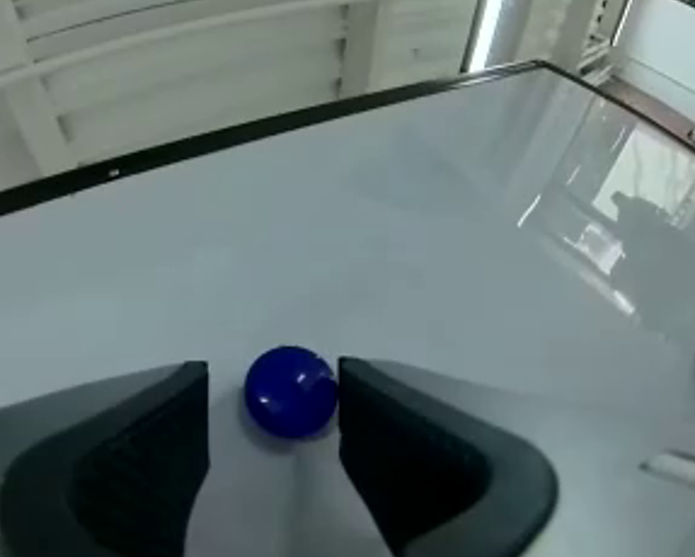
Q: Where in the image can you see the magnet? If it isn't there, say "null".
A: (289, 393)
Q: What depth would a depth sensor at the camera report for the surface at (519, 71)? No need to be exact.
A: 36 centimetres
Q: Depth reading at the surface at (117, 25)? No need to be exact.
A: 88 centimetres
